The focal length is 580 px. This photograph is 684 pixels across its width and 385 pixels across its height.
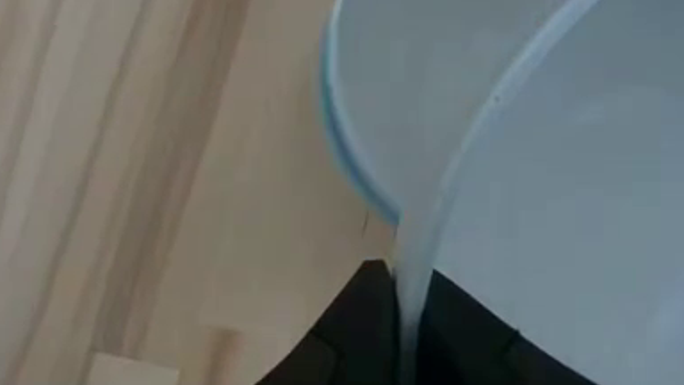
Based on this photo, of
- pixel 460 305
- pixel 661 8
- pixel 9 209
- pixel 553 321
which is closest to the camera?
pixel 460 305

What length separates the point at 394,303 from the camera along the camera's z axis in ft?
0.284

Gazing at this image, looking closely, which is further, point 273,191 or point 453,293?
point 273,191

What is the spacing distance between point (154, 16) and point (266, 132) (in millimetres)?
83

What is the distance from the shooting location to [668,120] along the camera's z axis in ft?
0.411

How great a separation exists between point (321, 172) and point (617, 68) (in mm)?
208

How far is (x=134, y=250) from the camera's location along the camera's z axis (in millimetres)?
291

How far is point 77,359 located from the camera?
11.16 inches

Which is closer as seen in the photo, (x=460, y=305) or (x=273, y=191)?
(x=460, y=305)

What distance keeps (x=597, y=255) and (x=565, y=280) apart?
1.0 centimetres

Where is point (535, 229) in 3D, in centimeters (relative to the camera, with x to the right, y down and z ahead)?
(4.2, 0.8, 12.3)

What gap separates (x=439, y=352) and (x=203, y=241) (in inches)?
9.36

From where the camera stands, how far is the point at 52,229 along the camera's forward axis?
284 mm

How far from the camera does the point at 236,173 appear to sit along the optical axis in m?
0.302

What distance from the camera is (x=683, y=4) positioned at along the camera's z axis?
0.109 m

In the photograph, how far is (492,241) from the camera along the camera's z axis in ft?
0.393

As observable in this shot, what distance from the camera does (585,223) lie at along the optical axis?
0.128 m

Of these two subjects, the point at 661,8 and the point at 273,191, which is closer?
the point at 661,8

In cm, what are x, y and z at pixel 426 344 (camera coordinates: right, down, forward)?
(1.2, 2.1, 8.0)

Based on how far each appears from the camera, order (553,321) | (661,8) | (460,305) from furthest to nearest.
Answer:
1. (553,321)
2. (661,8)
3. (460,305)

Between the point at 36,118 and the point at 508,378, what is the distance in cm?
28.5

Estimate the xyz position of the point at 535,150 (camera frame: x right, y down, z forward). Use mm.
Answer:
(39, -9, 117)

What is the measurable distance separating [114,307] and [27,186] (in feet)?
0.239
